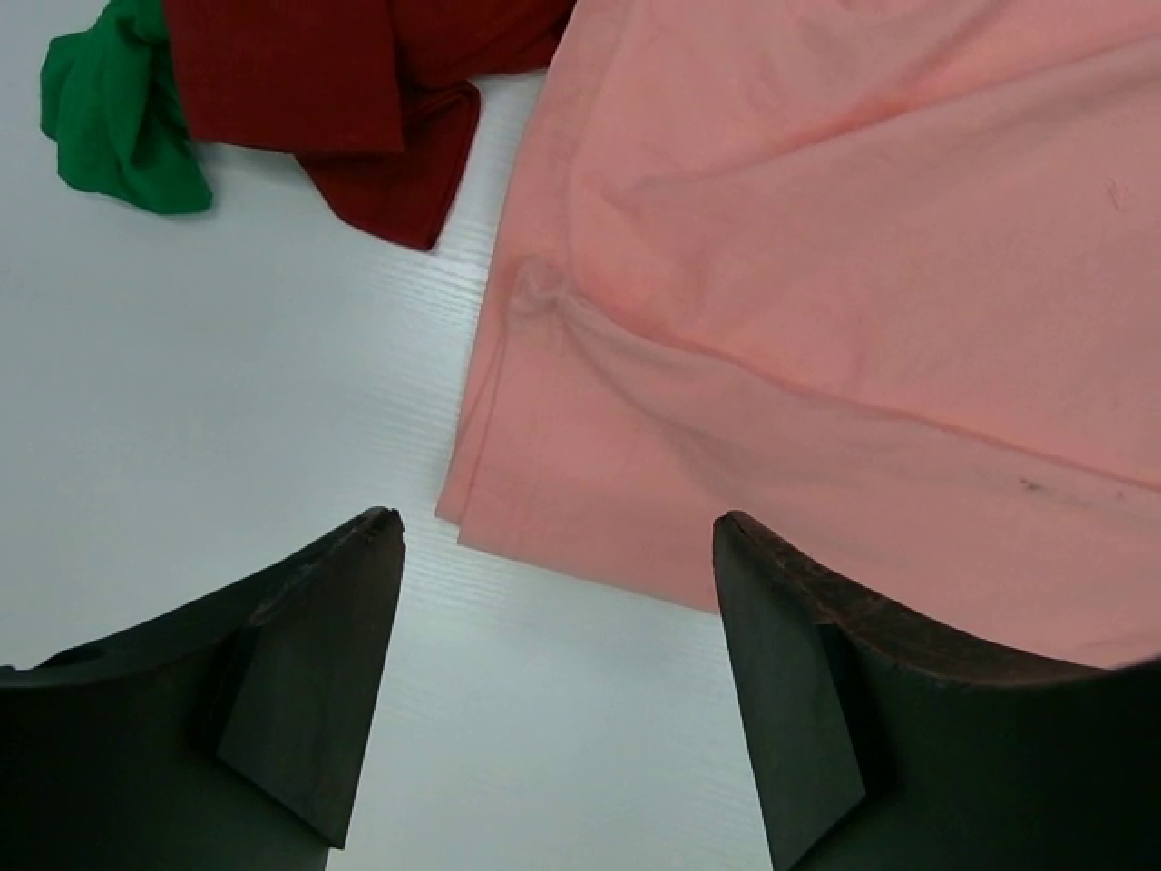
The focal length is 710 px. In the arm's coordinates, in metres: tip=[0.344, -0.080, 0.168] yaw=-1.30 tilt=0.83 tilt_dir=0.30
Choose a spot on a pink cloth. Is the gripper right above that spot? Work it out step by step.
Pink cloth: at (824, 282)
Where the gripper would land: (582, 463)
Error right in the picture: about 0.099 m
Error up in the picture: about 0.074 m
Picture right, in the arm's axes = (cos(yaw), sin(yaw)) = (cos(-1.30), sin(-1.30)) = (0.267, -0.964)
Picture up, in the arm's axes = (-sin(yaw), cos(yaw)) = (0.964, 0.267)
Move = error right * picture right + error up * picture up = 0.099 * (0.267, -0.964) + 0.074 * (0.964, 0.267) = (0.098, -0.076) m
Goal = tip + move = (0.344, -0.080) + (0.098, -0.076) = (0.442, -0.156) m
Length of the move = sqrt(0.098^2 + (-0.076)^2) = 0.124 m
Lined up (within 0.02 m)? 0.124 >= 0.02, so no
